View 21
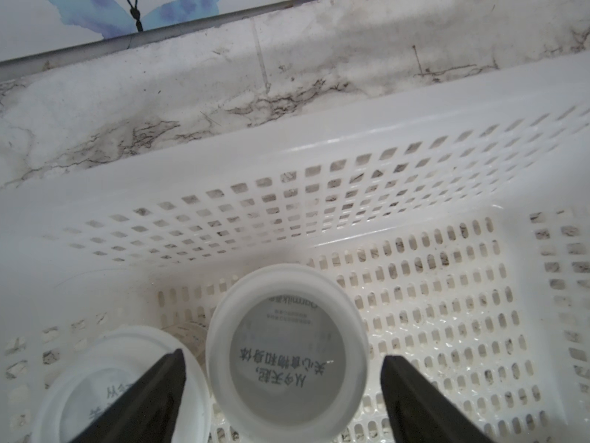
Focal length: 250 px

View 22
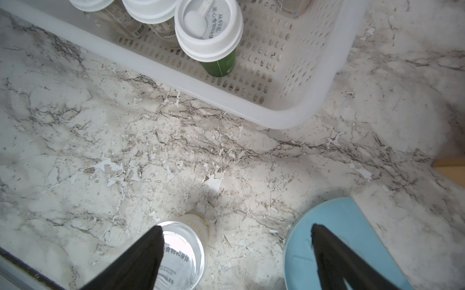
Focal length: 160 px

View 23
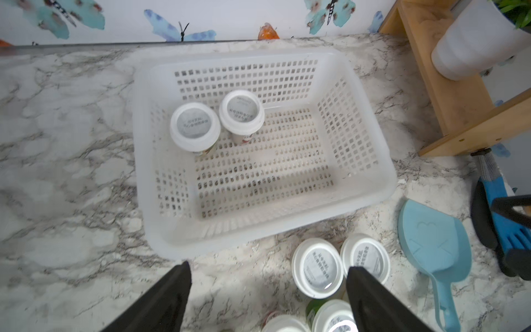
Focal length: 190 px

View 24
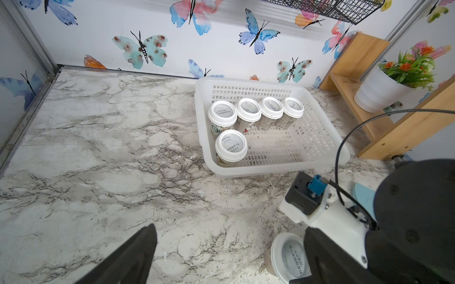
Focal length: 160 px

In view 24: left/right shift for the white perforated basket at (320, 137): Right by 24cm.
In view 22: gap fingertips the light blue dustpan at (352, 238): 20cm.
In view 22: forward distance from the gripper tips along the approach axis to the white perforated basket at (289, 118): 6cm.
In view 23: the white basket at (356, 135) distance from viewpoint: 31cm.
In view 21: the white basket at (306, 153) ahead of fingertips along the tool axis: 3cm.
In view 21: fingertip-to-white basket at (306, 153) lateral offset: Right by 1cm.
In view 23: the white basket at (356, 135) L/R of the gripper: Right.
